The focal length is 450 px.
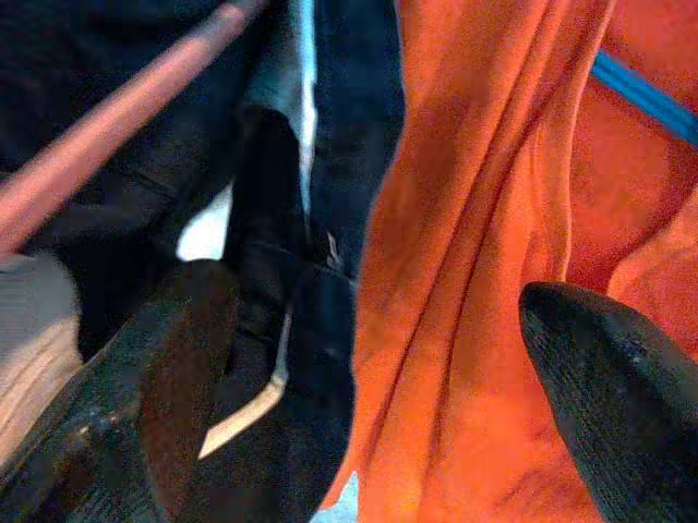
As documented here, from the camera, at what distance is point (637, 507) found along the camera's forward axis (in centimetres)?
6.4

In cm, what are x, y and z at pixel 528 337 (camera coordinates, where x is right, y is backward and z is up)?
(3.9, -9.7, -1.7)

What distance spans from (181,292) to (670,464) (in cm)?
7.8

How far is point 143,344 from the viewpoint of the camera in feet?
0.203

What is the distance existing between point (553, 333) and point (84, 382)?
0.264ft

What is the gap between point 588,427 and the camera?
0.243 ft

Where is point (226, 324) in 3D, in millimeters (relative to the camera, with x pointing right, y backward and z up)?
(-24, -82, -12)

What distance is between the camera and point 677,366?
6.2 cm

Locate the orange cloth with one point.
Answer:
[480, 217]

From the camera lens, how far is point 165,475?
0.215ft

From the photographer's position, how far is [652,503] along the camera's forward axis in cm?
6.1

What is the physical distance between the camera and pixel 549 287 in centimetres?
9.0

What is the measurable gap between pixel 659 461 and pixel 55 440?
77 millimetres

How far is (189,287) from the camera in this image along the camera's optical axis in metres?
0.074
